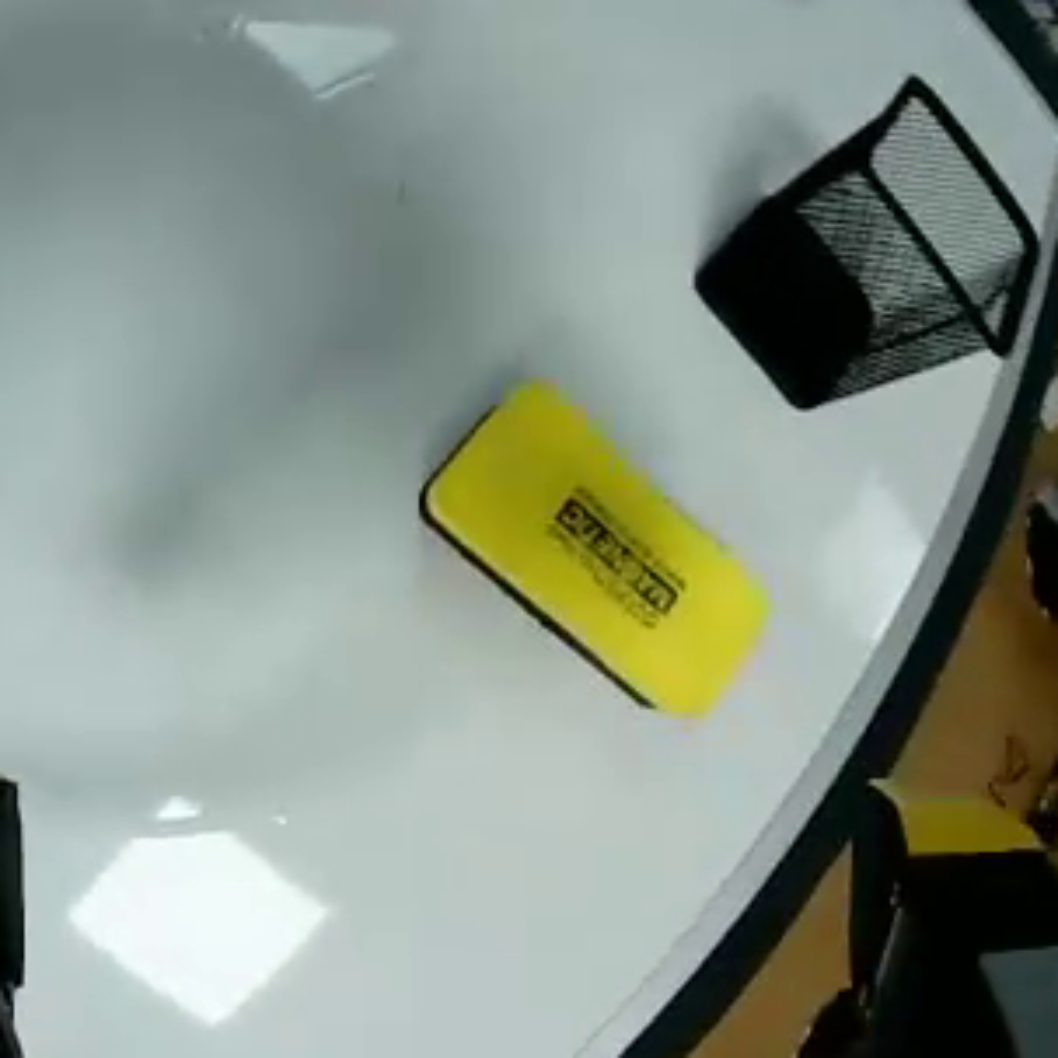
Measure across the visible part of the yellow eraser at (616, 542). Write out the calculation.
Physical span ~ 5.0 cm
Edge pixels: (543, 620), (661, 496)
Span in pixels = sqrt((661 - 543)**2 + (620 - 496)**2) = 171 px
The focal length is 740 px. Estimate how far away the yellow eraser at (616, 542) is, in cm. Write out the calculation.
Depth = focal length * physical span / span in pixels = 740 * 5.0 / 171 = 21.6 cm
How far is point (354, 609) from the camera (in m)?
0.21
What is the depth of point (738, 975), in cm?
22.2
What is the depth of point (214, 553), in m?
0.20
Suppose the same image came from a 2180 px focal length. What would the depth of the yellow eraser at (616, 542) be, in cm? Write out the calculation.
Depth = focal length * physical span / span in pixels = 2180 * 5.0 / 171 = 63.7 cm
